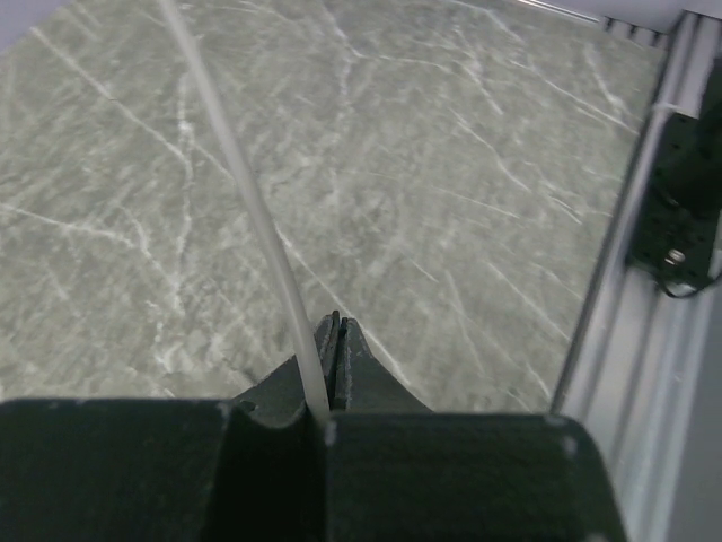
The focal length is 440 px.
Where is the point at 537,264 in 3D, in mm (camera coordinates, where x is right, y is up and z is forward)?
(162, 8, 400)

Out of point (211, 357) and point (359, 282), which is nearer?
point (211, 357)

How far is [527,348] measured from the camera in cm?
36.7

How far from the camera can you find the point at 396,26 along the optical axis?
1.780 ft

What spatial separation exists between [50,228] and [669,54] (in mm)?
712

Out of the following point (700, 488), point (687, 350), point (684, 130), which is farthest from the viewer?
point (684, 130)

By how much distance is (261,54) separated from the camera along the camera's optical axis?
521mm

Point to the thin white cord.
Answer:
[243, 192]

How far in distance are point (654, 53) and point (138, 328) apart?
0.642 m

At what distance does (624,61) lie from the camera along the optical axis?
0.516 metres

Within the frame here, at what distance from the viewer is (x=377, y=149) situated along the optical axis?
0.457 metres

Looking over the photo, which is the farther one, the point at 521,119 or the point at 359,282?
the point at 521,119

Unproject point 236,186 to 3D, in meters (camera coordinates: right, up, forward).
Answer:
(-0.121, 0.086, 0.434)

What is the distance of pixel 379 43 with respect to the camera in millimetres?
528

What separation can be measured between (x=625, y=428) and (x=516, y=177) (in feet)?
0.802

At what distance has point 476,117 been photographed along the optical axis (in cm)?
47.7

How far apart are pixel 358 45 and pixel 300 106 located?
0.389ft

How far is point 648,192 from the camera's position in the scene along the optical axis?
422 millimetres
